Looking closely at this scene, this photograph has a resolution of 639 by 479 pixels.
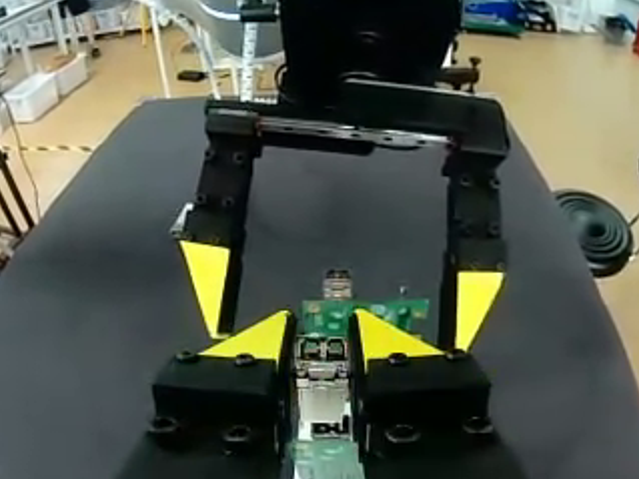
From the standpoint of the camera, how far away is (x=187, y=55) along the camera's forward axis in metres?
3.072

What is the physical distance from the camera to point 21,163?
2.090 m

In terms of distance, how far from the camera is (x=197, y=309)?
1.293 feet

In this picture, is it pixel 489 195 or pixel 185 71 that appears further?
pixel 185 71

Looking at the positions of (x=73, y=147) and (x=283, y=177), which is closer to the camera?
(x=283, y=177)

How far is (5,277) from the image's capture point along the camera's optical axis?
0.414 metres

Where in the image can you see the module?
[323, 387]

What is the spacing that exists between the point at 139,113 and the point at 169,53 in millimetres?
2918

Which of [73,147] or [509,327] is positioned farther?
[73,147]

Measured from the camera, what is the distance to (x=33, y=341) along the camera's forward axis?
0.353 m

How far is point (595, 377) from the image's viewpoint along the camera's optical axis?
0.989 ft

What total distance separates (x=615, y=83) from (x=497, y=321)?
314.0 centimetres

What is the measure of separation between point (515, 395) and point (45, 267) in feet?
1.657

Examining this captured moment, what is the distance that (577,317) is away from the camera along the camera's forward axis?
35.1 centimetres

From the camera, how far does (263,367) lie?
3.39 inches

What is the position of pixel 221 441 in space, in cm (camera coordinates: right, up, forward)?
(-1.9, -3.9, 7.3)

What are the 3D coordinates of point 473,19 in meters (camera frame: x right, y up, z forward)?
(1.326, 1.845, 3.079)

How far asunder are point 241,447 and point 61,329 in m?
0.391
